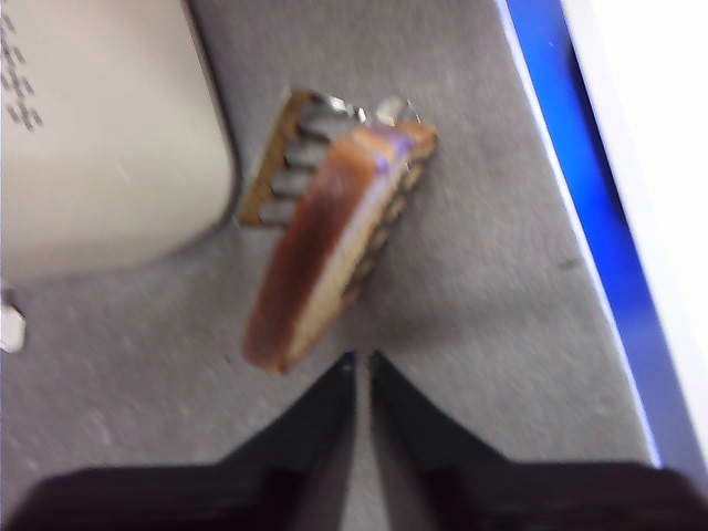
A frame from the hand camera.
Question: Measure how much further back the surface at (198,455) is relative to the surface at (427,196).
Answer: ~113 mm

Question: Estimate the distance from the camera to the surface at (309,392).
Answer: ~106 mm

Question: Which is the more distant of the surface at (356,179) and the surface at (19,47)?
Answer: the surface at (19,47)

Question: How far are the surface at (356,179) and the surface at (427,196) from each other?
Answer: ~129 mm

